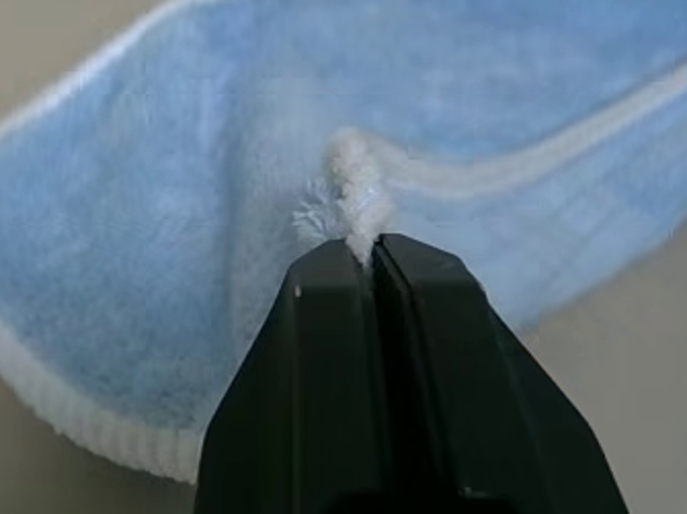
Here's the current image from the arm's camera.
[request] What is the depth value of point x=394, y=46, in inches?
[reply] Around 9.5 inches.
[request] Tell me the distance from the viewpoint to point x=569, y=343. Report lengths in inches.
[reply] Point x=569, y=343 sits about 7.5 inches away.
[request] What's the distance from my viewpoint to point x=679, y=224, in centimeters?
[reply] I'd estimate 22.9 centimeters.
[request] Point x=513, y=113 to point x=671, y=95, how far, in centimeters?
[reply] Around 5.1 centimeters, point to point.
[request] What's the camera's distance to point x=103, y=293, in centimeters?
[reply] Depth: 16.1 centimeters.
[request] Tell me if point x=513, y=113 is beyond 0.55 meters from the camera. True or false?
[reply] False.
